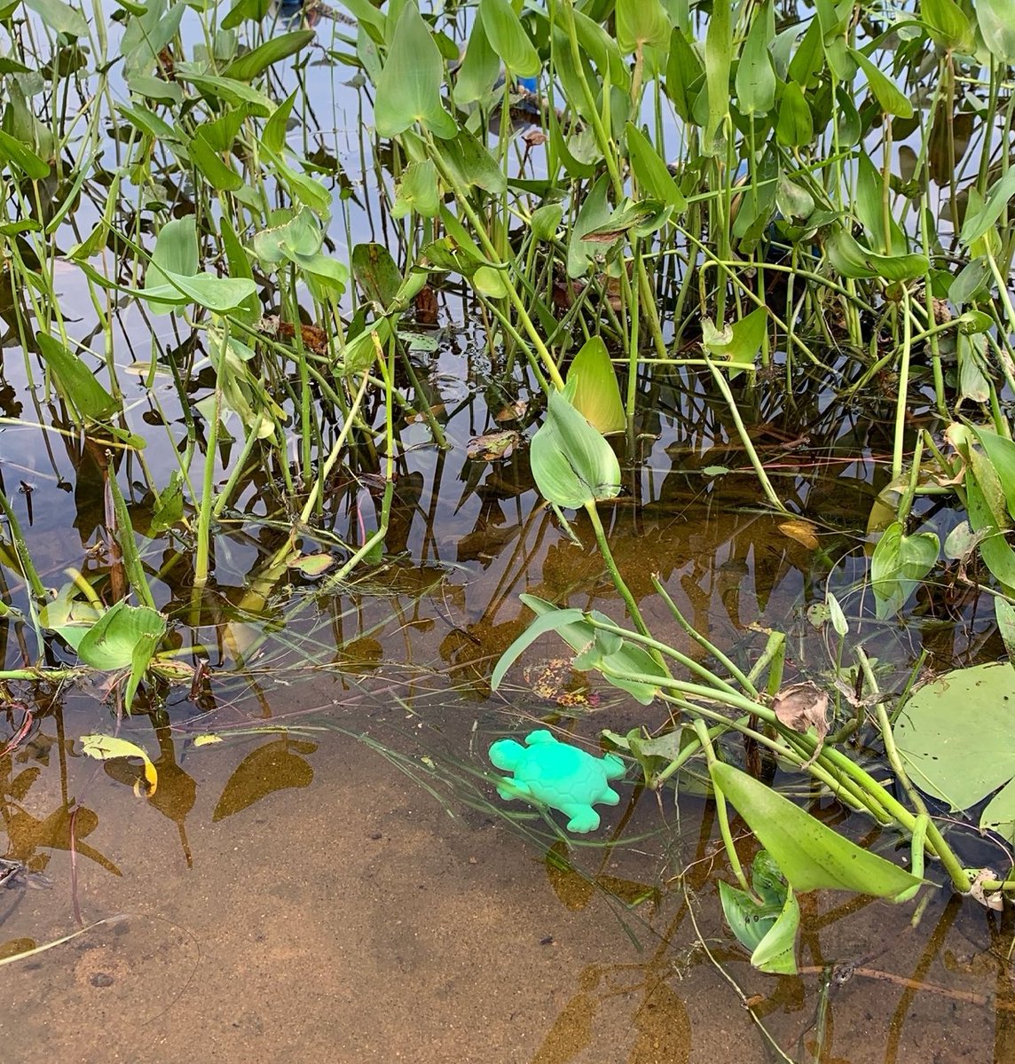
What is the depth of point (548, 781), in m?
1.006
